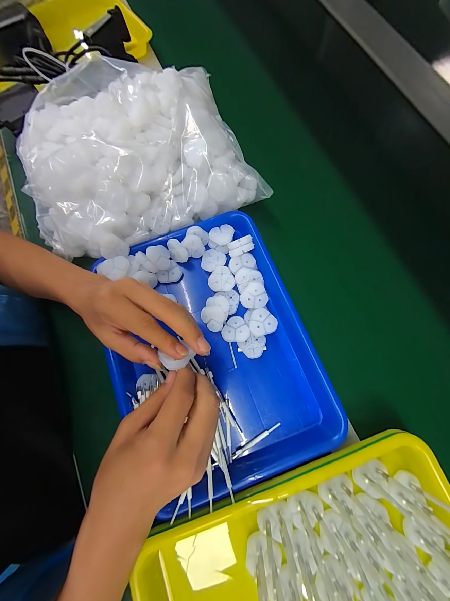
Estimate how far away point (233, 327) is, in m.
0.288
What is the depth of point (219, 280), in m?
0.305
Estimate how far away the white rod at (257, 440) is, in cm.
26.7
